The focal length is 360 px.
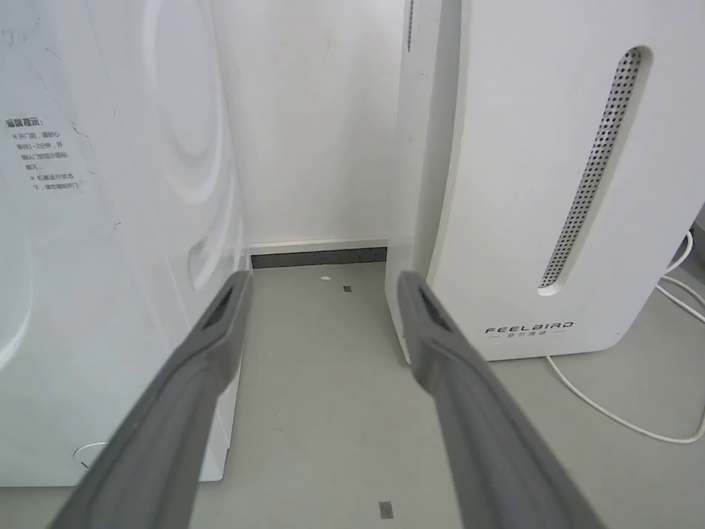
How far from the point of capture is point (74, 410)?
0.347 m

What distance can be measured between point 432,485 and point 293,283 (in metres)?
0.513

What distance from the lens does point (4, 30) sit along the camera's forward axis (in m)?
0.165

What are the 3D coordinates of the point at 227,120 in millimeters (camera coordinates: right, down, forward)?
(-237, -273, 664)

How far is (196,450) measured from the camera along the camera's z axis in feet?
0.219

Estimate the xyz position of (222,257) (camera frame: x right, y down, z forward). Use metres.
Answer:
(-0.202, -0.011, 0.548)

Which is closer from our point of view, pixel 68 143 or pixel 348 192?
pixel 68 143

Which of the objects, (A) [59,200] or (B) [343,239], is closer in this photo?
(A) [59,200]

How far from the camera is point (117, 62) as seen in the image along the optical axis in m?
0.243

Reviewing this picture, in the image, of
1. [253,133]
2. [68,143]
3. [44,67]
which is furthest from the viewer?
[253,133]

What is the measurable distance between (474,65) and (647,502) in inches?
23.60

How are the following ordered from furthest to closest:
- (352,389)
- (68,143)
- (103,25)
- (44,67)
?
(352,389), (103,25), (68,143), (44,67)

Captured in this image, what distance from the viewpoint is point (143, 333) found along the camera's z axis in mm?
299

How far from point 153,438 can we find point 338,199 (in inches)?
31.35

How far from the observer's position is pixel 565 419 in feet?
1.966

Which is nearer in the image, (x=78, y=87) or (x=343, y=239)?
(x=78, y=87)

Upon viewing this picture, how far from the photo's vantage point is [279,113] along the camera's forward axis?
71.2 centimetres

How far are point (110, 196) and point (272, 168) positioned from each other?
570 mm

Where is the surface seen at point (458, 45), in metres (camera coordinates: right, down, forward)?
(0.108, -0.223, 0.375)

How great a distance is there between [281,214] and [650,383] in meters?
0.773

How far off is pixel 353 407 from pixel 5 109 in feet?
1.860

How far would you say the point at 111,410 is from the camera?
0.355 meters

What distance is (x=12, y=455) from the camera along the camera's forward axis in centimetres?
38.7
